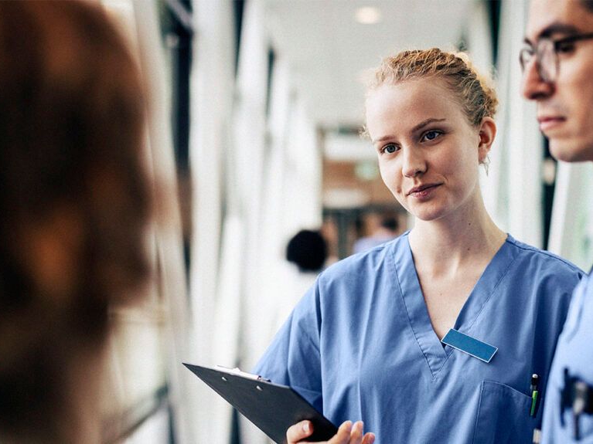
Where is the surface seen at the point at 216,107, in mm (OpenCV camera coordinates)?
(-385, -549, 3357)

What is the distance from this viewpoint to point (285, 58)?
627 cm

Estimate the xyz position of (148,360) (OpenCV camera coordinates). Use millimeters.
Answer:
(-512, 478, 2428)

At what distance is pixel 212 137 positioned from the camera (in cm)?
329

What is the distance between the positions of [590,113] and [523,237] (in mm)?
2762

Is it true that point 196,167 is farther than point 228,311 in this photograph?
No

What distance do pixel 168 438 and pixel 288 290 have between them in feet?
6.95

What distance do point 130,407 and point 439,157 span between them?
760mm

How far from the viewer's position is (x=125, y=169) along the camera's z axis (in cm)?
53

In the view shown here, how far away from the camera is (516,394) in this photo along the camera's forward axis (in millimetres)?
1075

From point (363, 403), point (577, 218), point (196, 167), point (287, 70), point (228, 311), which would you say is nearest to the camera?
point (363, 403)

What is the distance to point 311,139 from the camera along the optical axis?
10.1 m

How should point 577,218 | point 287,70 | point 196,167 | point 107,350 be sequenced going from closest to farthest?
point 107,350
point 577,218
point 196,167
point 287,70

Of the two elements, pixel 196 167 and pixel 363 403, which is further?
pixel 196 167

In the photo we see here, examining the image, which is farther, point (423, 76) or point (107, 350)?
point (423, 76)

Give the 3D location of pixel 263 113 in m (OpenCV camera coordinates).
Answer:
(-0.27, -0.88, 5.62)

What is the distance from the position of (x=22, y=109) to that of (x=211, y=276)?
2.83 meters

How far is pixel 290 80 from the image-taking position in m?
7.14

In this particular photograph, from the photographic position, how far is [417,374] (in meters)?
1.16

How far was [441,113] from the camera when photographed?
121 centimetres

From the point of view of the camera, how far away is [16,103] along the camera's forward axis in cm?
48

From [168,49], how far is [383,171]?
2158mm

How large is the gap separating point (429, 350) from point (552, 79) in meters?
0.61
